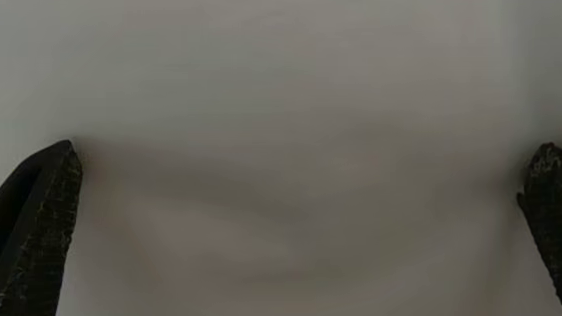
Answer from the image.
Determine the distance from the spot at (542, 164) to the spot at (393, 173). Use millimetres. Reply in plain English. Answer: distance from the spot at (542, 164) to the spot at (393, 173) is roughly 30mm
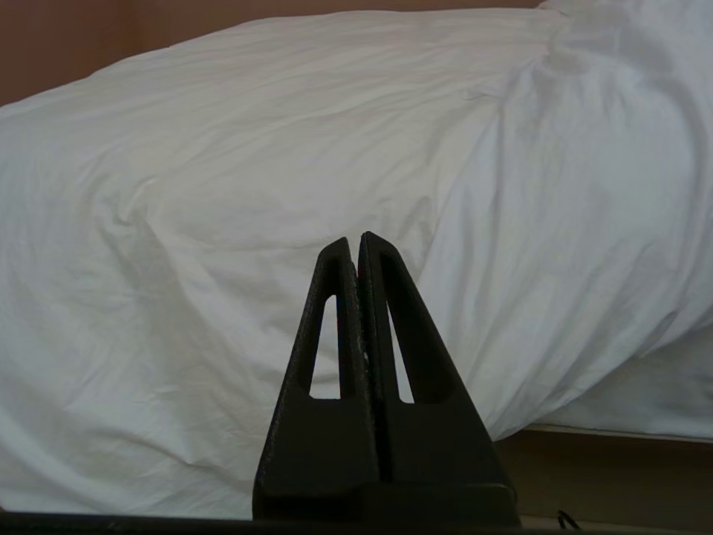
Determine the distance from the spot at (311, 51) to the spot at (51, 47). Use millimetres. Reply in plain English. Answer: distance from the spot at (311, 51) to the spot at (51, 47) is roughly 1526mm
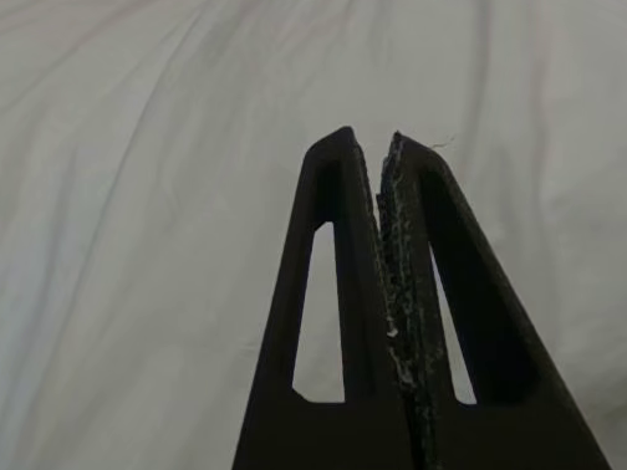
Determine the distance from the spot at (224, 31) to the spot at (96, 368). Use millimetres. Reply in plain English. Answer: distance from the spot at (224, 31) to the spot at (96, 368) is roughly 178mm
